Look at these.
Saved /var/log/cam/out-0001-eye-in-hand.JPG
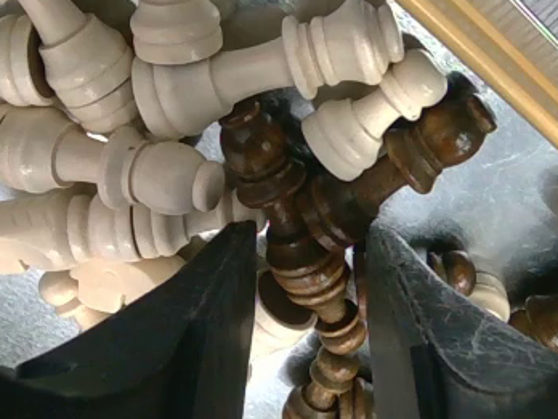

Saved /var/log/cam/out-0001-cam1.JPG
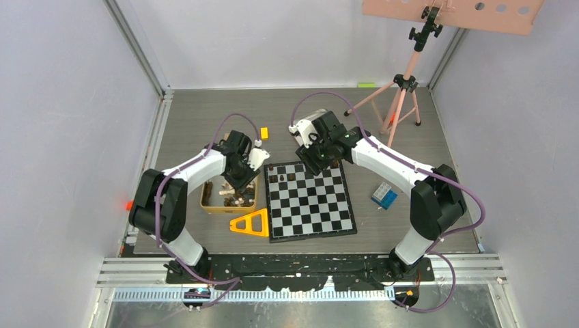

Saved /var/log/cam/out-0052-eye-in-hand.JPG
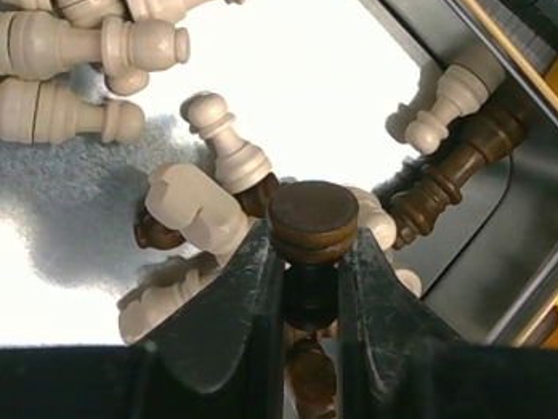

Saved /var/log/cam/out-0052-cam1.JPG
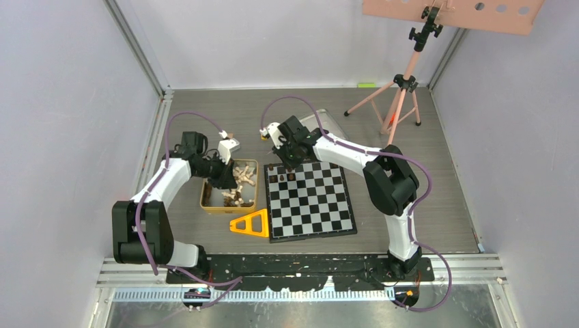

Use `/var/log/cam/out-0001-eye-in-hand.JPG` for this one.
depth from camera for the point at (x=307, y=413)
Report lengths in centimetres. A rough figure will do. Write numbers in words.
nineteen centimetres
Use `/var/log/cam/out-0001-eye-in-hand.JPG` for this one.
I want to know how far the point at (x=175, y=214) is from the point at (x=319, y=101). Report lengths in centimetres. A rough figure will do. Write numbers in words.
four centimetres
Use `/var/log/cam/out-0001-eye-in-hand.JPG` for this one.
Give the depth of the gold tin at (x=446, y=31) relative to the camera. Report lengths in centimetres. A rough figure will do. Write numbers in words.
seven centimetres
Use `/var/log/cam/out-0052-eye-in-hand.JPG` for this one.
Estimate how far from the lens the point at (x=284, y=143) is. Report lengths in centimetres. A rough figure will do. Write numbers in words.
twenty-one centimetres
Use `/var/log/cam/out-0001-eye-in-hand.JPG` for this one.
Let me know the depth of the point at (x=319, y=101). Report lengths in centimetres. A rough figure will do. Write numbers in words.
fourteen centimetres
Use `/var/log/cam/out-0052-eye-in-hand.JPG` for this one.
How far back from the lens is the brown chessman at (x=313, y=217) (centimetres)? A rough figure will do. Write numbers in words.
twelve centimetres
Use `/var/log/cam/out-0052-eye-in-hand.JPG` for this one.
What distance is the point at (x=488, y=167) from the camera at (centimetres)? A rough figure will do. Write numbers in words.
twenty-three centimetres
